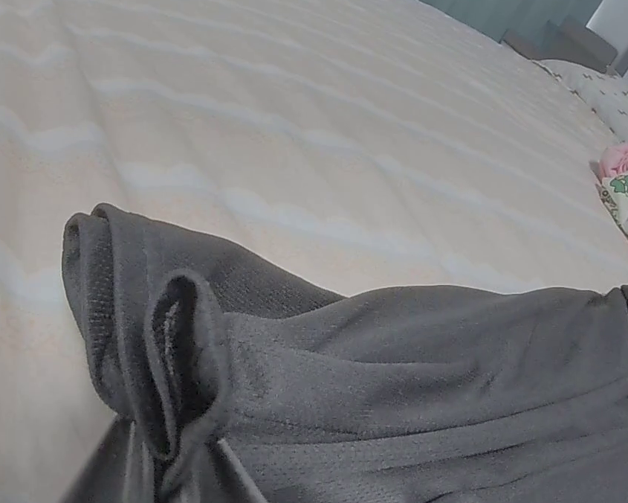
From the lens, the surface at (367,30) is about 51cm away.
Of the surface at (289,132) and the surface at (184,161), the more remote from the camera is the surface at (289,132).
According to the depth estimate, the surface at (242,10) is 37cm from the camera.
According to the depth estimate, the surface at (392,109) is 35cm from the camera.
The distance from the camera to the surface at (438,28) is 84cm.
